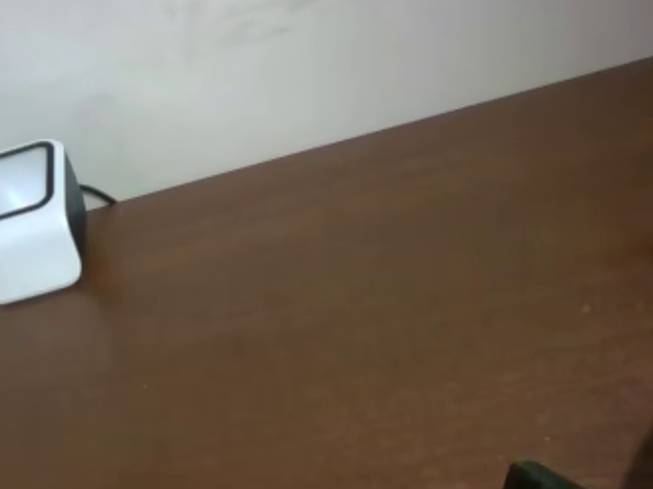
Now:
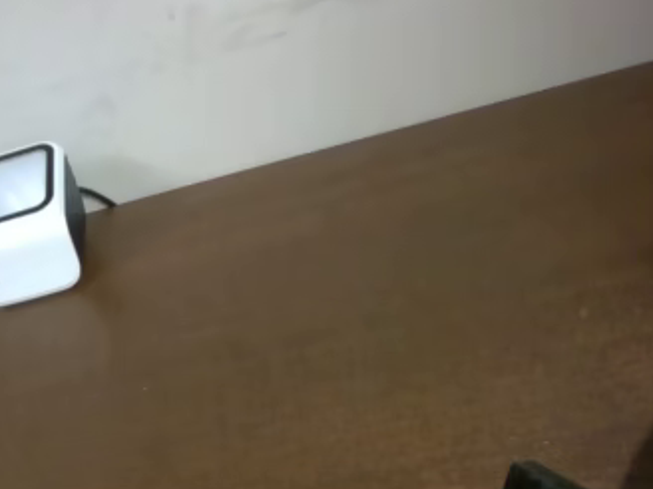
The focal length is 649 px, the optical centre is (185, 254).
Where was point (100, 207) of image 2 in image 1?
[101, 205]
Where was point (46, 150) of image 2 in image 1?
[47, 147]
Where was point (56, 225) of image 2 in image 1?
[57, 222]
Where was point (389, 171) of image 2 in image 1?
[389, 168]
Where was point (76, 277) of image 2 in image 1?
[77, 274]
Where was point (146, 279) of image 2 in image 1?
[146, 276]
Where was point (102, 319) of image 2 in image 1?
[103, 316]
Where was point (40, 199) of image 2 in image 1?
[41, 197]
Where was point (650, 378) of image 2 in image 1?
[651, 374]
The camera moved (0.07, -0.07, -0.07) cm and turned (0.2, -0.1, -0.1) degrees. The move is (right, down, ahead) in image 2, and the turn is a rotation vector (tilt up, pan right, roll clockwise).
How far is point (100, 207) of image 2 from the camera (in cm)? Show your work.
Same point in image 1: (101, 205)
Lens distortion: small
Without the rotation = (101, 205) rotated by (-0.2, 0.1, 0.1) degrees = (102, 207)
Shift in x = 102 - 100 = 2 px, too small to triangulate
Depth: about 64.1 cm
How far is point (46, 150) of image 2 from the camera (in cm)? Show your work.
Same point in image 1: (47, 147)
Lens distortion: small
Without the rotation = (47, 147) rotated by (-0.2, 0.1, 0.1) degrees = (48, 149)
Shift in x = 48 - 46 = 2 px, too small to triangulate
Depth: about 55.9 cm
